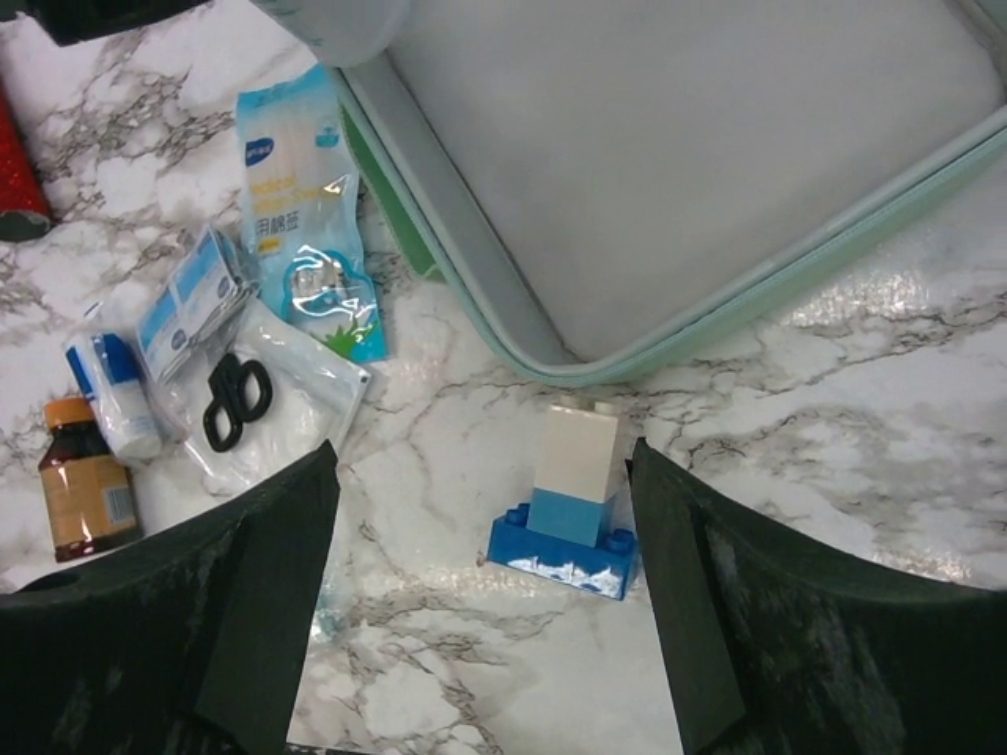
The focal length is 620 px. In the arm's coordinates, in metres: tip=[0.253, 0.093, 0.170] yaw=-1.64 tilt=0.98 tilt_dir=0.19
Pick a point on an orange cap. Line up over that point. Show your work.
Orange cap: pixel (68, 409)
Going straight down, the gripper lands at: (599, 441)
Gap right in the image: about -0.336 m
Gap up in the image: about 0.019 m
Image right, in the arm's axes = (cos(yaw), sin(yaw)) = (cos(-1.64), sin(-1.64)) = (-0.069, -0.998)
Image up, in the arm's axes = (-sin(yaw), cos(yaw)) = (0.998, -0.069)
Move = gap right * image right + gap up * image up = -0.336 * (-0.069, -0.998) + 0.019 * (0.998, -0.069) = (0.042, 0.334) m
New position = tip + move = (0.253, 0.093) + (0.042, 0.334) = (0.295, 0.427) m
Distance to move = sqrt(0.042^2 + 0.334^2) = 0.337 m
Lined up already (within 0.02 m)? 0.337 >= 0.02, so no
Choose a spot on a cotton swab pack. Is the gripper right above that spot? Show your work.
Cotton swab pack: pixel (302, 176)
Going straight down, the gripper lands at: (599, 441)
Gap right in the image: about -0.165 m
Gap up in the image: about 0.145 m
Image right, in the arm's axes = (cos(yaw), sin(yaw)) = (cos(-1.64), sin(-1.64)) = (-0.069, -0.998)
Image up, in the arm's axes = (-sin(yaw), cos(yaw)) = (0.998, -0.069)
Move = gap right * image right + gap up * image up = -0.165 * (-0.069, -0.998) + 0.145 * (0.998, -0.069) = (0.156, 0.155) m
New position = tip + move = (0.253, 0.093) + (0.156, 0.155) = (0.409, 0.248) m
Distance to move = sqrt(0.156^2 + 0.155^2) = 0.220 m
Lined up (within 0.02 m)? 0.220 >= 0.02, so no
